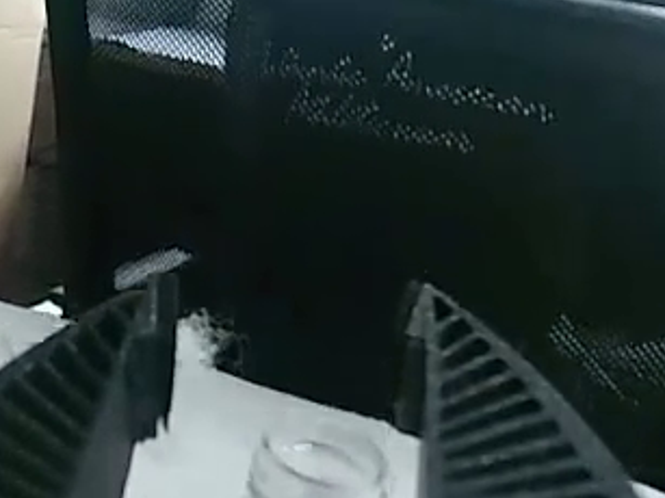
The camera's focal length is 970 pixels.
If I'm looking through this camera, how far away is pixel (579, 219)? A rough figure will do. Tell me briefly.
Approximately 525 millimetres.
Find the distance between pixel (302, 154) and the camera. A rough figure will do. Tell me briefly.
About 533 millimetres.
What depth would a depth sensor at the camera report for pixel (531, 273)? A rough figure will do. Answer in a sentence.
The depth is 549 millimetres.
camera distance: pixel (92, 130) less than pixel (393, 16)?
No.
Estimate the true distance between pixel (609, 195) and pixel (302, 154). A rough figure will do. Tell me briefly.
Close to 160 millimetres.
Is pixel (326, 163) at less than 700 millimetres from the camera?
Yes.
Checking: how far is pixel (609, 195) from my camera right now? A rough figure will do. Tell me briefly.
About 514 millimetres.
